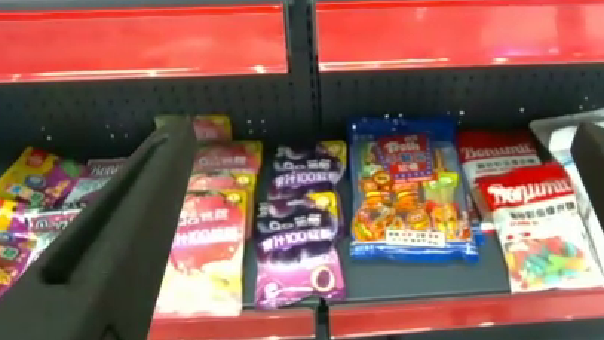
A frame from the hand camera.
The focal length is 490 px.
measured depth of the surface at (288,221) (m) = 0.647
the surface at (299,257) camera depth (m) = 0.606
distance camera to the surface at (224,291) (m) = 0.593
the surface at (9,175) depth (from camera) (m) = 0.732
